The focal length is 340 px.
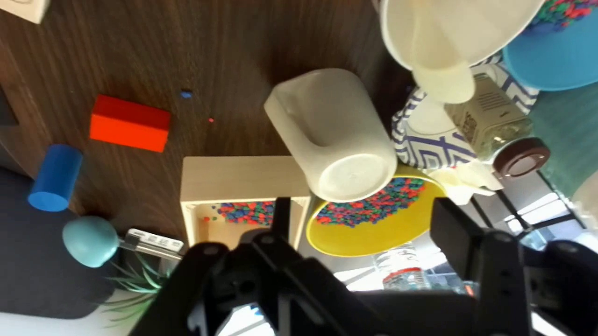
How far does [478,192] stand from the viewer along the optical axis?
20.17 inches

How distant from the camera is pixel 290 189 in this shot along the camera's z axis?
376 millimetres

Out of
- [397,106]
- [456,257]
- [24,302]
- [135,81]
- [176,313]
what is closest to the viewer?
[176,313]

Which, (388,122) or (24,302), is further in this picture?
(24,302)

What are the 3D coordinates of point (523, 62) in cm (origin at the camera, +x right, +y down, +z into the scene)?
(19.7, -9.6, 30.5)

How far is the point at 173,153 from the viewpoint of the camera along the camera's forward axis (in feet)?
1.25

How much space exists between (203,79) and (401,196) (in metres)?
0.30

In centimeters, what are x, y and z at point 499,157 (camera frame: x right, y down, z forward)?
(17.9, -1.2, 31.1)

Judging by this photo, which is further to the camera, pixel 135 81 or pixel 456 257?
pixel 135 81

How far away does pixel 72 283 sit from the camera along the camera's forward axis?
46.05 inches

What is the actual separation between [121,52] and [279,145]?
18.2 cm

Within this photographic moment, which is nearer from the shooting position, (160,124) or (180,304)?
(180,304)

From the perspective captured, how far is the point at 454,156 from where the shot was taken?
16.20 inches

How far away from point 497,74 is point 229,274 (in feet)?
1.19

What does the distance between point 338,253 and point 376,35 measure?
1.044 feet

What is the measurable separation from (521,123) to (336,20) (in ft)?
0.62

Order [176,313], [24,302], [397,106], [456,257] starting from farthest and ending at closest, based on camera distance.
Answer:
[24,302] > [397,106] > [456,257] > [176,313]

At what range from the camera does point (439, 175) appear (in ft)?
1.52

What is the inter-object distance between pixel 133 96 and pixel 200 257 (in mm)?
261

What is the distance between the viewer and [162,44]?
0.926 ft

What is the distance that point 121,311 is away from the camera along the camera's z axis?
4.360 feet

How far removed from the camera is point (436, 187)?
43.1cm

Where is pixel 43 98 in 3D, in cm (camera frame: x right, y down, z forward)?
(-22.7, -6.4, 30.2)
